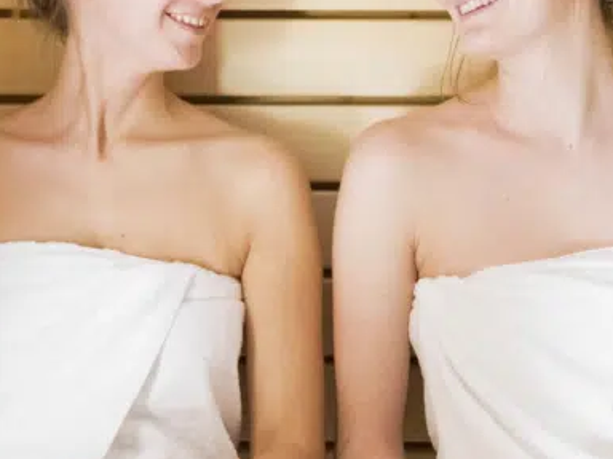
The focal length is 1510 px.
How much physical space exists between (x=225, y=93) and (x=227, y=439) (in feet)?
1.80

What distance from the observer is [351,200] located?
2.03 metres

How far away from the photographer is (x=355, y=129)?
7.49 feet

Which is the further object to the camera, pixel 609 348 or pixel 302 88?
pixel 302 88

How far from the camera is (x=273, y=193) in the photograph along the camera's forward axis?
6.76 feet

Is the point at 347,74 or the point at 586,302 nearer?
the point at 586,302

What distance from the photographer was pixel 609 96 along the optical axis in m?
2.08

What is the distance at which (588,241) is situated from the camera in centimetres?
199

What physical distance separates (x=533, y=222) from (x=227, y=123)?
1.56ft

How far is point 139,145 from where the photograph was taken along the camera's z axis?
2.08 m

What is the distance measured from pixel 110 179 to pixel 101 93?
13 centimetres

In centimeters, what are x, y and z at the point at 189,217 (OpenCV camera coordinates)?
(-16, -2, 205)

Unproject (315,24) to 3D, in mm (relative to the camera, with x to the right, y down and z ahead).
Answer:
(13, -308, 2259)

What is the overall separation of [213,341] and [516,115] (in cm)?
52

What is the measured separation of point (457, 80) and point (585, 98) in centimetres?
27

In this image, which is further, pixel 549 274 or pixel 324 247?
pixel 324 247

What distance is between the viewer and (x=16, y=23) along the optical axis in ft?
7.43

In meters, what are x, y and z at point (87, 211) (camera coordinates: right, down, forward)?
(-0.30, -0.03, 2.05)

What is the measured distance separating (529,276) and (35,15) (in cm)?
80

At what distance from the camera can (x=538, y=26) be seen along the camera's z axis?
2.01 metres

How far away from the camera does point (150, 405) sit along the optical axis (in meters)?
1.95
